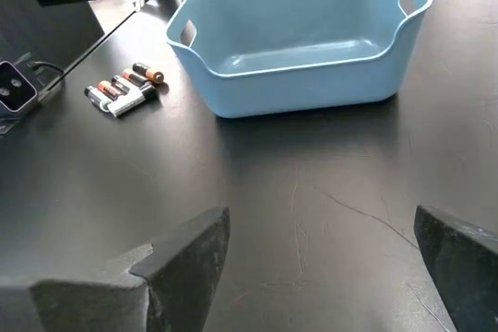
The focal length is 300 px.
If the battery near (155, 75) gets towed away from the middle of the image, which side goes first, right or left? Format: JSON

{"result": "left"}

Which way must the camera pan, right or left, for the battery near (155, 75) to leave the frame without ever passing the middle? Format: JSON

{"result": "right"}

